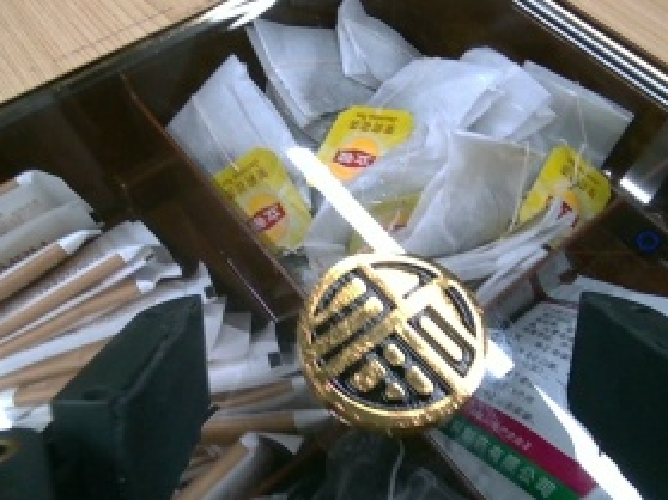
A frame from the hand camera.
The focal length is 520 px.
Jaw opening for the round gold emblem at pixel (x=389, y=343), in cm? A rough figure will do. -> 3 centimetres
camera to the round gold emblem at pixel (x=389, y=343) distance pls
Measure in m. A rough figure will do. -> 0.09 metres
